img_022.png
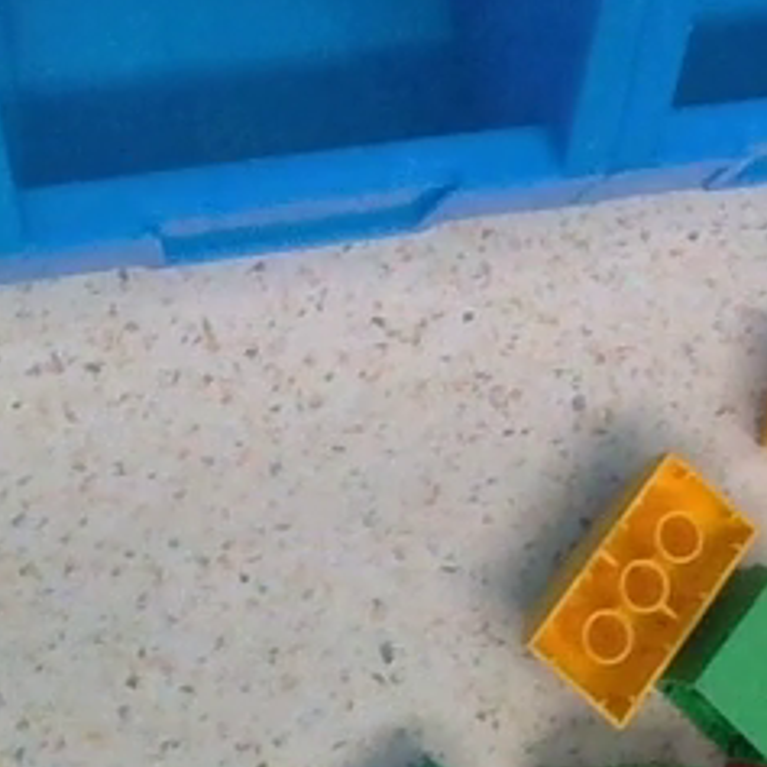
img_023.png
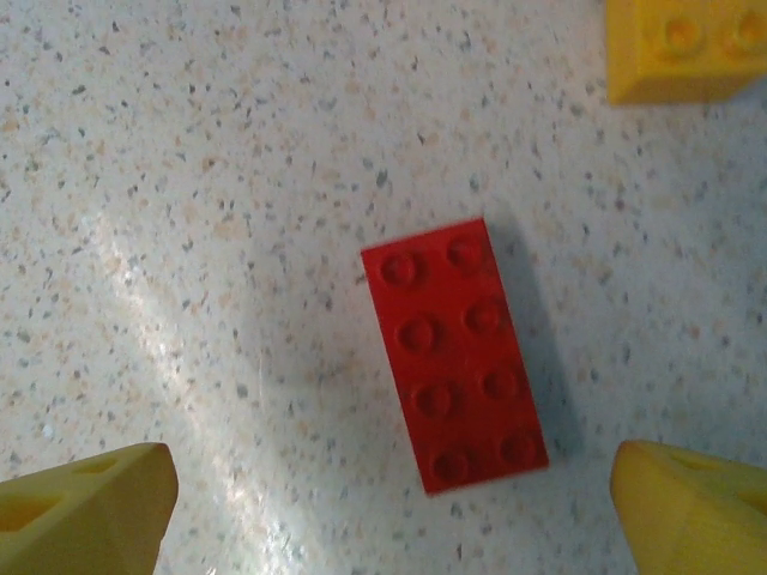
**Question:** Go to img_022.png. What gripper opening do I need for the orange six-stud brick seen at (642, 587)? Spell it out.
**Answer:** Thirty-six millimetres

